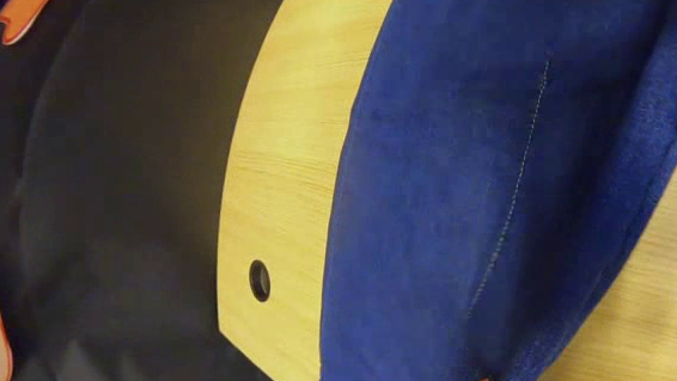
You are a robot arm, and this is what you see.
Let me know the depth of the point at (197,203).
0.574 meters
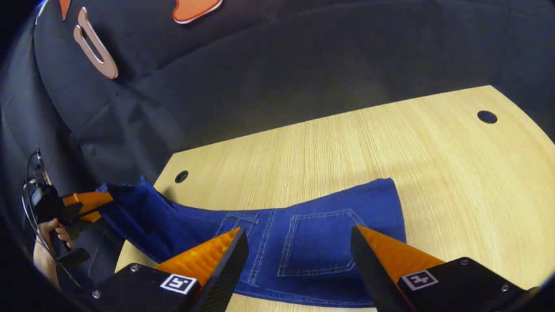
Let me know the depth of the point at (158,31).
0.350 meters
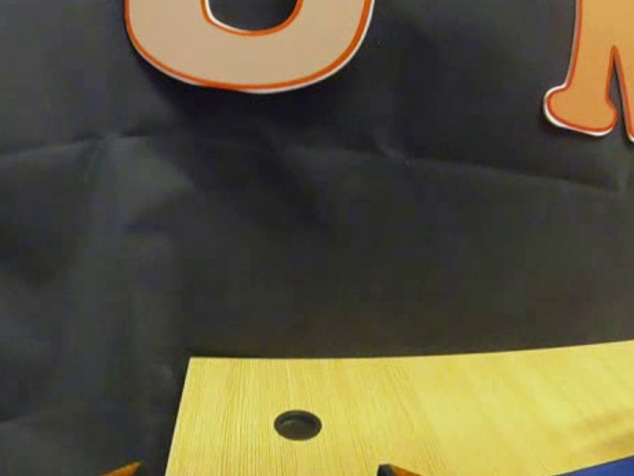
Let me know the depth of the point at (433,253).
0.551 meters
